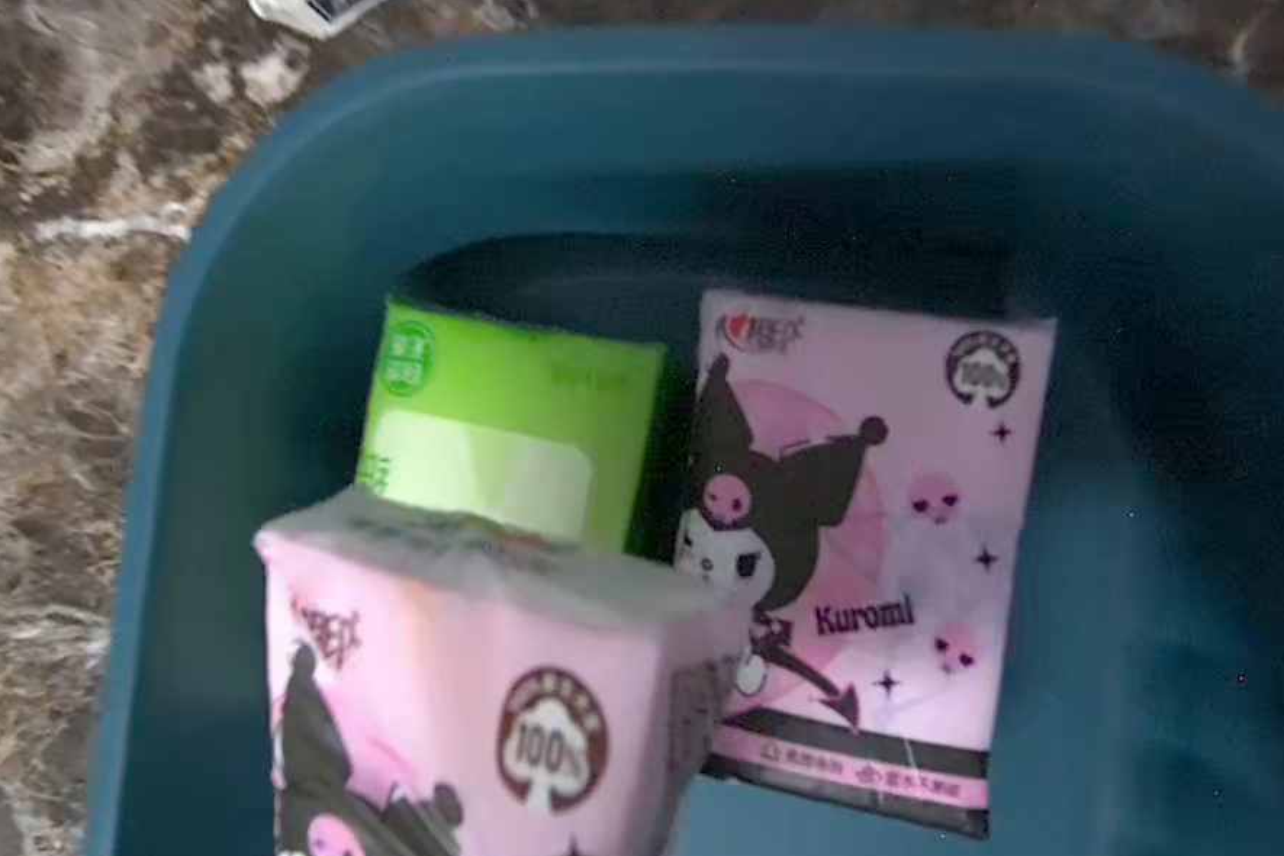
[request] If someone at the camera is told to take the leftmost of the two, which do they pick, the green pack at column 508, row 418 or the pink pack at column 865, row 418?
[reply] the green pack
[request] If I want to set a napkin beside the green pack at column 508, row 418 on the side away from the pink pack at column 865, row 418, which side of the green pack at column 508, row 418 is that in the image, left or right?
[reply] left
